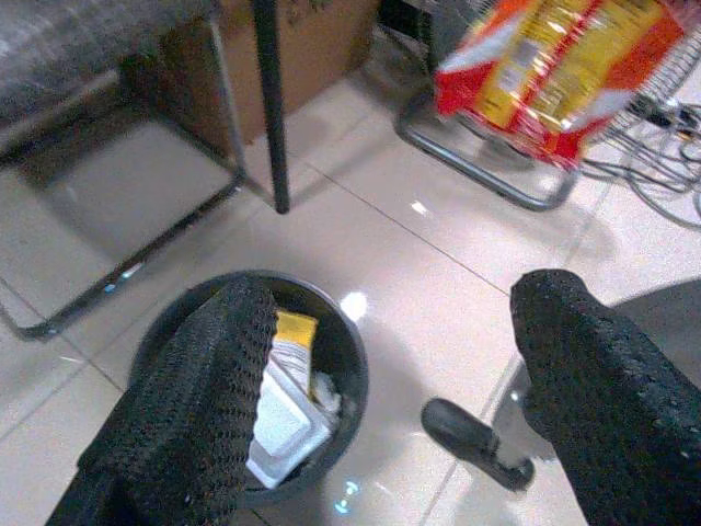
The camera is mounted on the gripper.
[request] quick check: point (674, 115) or point (542, 232) closer to cam?
[reply] point (542, 232)
[request] Of the two, point (552, 353) and point (482, 228), which is closest to the camera?
[reply] point (552, 353)
[request] Point (127, 317) — depth? (in cm) Leave out the unit.
[reply] 75.3
[request] How far off is point (542, 232) from point (439, 232)? (in cm) Leave out the unit.
[reply] 23.1
[request] For point (659, 199) and point (439, 232), whose distance to the camera is larger?
[reply] point (659, 199)
[request] Please compute the straight-line distance between point (127, 317) and point (659, 199). (in cm) Leave out the unit.
[reply] 117.1
[request] Can you measure point (674, 115) to point (482, 228)? (in cm) Leave out the unit.
[reply] 70.7
